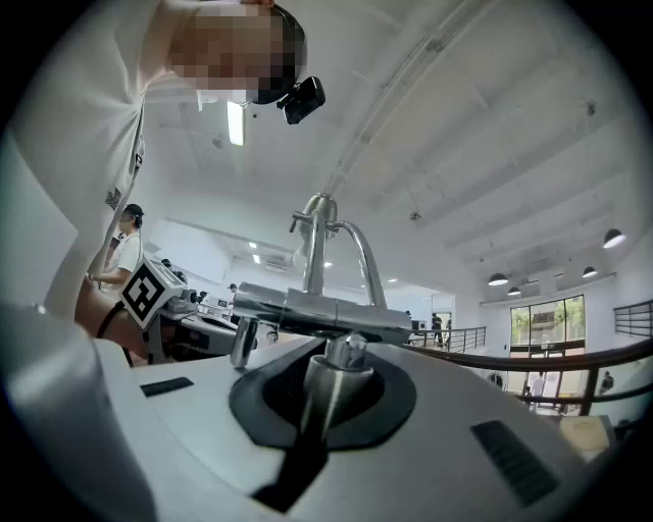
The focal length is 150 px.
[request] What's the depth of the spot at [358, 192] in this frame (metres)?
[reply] 3.13
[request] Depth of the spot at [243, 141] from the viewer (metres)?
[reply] 1.48
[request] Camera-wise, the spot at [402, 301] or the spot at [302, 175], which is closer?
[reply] spot at [302, 175]
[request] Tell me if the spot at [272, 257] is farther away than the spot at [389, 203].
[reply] Yes
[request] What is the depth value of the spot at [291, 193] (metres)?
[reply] 2.90
